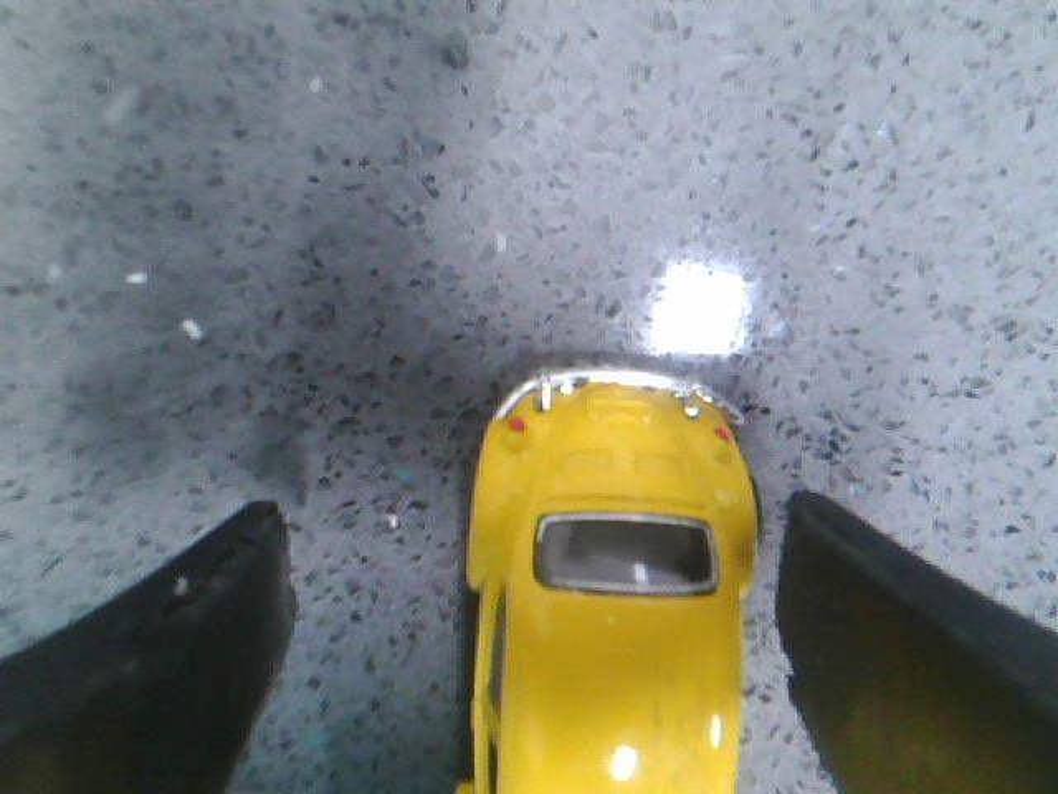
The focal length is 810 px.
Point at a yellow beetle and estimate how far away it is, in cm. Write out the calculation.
Location: (612, 553)
Endpoints: (468, 579), (745, 589)
Apparent size = sqrt((745 - 468)^2 + (589 - 579)^2) = 277 px
Actual size ≈ 4.1 cm
Distance from the camera = focal length * actual size / apparent size = 810 * 4.1 / 277 = 12.0 cm
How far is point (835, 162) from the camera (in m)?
0.131
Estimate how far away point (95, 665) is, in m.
0.070
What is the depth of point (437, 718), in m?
0.148
